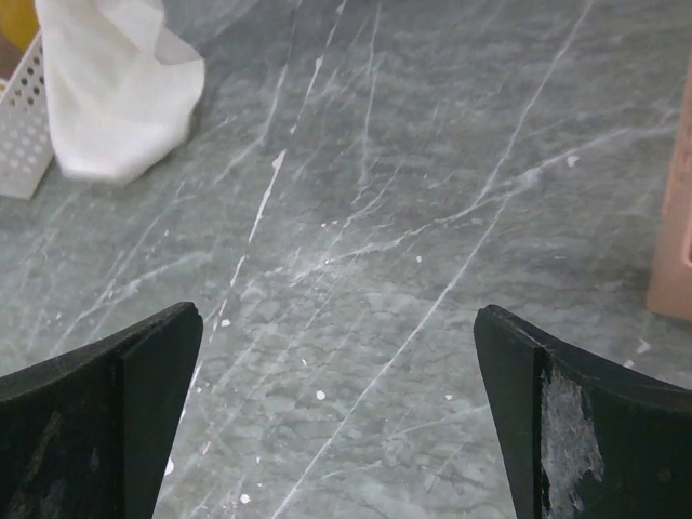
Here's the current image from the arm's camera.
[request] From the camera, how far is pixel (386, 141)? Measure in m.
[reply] 0.425
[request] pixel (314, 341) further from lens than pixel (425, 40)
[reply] no
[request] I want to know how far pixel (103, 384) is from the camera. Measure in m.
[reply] 0.094
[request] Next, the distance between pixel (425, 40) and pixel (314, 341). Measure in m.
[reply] 0.305
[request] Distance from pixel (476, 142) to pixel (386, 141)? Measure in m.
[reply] 0.080
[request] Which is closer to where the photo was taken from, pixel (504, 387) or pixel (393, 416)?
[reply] pixel (504, 387)
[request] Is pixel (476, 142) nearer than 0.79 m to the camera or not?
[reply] yes
